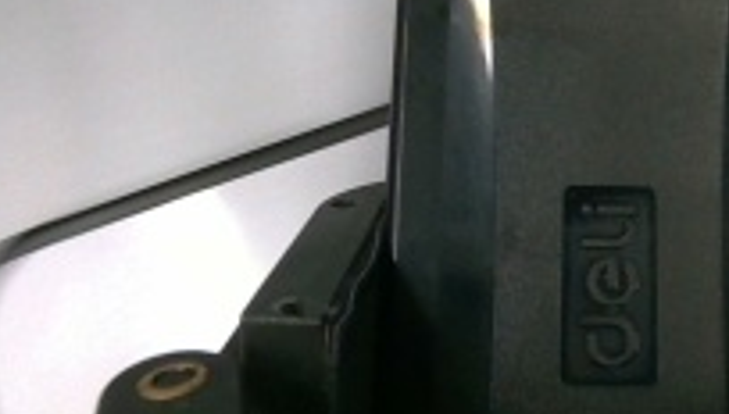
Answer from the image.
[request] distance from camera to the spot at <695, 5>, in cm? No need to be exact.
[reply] 7 cm
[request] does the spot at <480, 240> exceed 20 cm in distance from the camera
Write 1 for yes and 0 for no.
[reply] 0
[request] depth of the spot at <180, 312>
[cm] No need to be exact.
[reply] 12 cm
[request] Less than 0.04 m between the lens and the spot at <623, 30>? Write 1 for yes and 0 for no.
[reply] 0
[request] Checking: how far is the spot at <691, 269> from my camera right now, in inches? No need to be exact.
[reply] 3 in
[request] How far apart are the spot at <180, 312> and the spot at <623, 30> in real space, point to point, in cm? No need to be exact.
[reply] 8 cm
